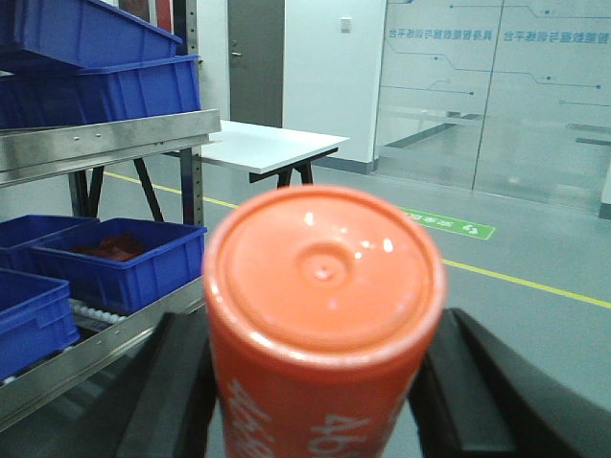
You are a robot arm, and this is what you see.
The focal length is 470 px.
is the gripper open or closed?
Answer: closed around an orange object
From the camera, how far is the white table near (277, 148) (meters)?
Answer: 1.92
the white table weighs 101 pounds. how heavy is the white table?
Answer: 101 pounds
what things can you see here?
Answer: orange object, blue bins, metal racks, white table, glass wall
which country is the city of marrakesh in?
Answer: morocco
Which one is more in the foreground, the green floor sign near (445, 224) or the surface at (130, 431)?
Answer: surface at (130, 431)
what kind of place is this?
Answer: it looks like an indoor workshop or warehouse with a grey floor.
